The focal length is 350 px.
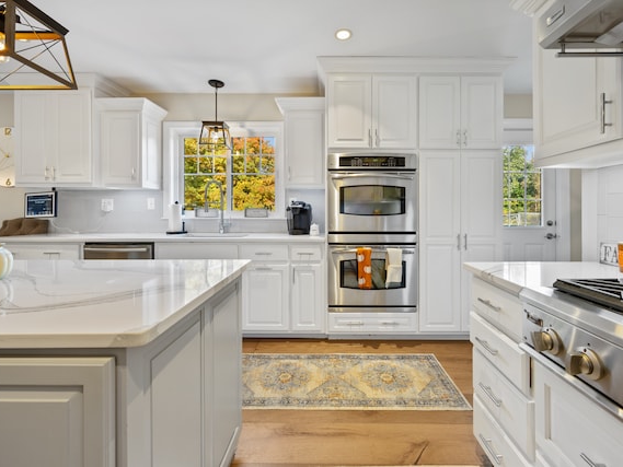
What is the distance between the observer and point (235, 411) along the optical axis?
1.64m

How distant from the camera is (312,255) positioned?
3.21m

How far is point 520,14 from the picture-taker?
2.51m

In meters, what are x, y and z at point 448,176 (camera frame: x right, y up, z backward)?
(1.25, 0.52, -3.19)

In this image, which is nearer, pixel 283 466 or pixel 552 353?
pixel 552 353

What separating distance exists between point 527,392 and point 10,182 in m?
5.04

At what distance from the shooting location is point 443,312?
10.5 ft

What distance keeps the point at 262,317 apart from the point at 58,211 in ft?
8.76

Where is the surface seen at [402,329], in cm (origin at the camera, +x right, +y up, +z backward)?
(83, -88, -320)

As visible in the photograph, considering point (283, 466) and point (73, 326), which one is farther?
point (283, 466)

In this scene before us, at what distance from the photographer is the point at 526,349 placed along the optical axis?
1.17 meters

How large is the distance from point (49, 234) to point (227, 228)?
194cm

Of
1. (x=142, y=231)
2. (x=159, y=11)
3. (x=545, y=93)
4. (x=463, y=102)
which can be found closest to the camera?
(x=545, y=93)

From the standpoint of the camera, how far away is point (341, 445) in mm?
1784

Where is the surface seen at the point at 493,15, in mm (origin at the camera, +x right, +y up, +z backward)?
(1315, 1575, -2518)

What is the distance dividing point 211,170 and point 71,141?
135 cm

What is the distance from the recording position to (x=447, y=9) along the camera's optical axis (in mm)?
2449

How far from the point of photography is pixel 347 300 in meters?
3.19

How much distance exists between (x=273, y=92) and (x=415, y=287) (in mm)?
2603

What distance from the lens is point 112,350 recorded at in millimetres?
740

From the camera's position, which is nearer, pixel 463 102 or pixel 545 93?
pixel 545 93

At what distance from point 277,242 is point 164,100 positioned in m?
2.25

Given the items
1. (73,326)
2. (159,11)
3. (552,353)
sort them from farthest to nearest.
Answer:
(159,11), (552,353), (73,326)
